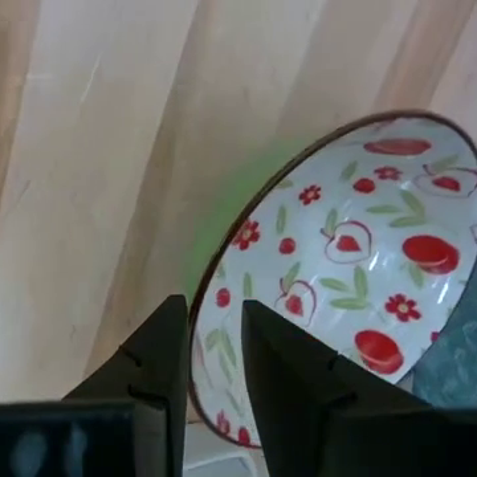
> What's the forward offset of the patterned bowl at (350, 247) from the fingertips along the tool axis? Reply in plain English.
Something like 6.4 cm.
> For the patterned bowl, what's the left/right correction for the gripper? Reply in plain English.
Just about 5.7 cm right.
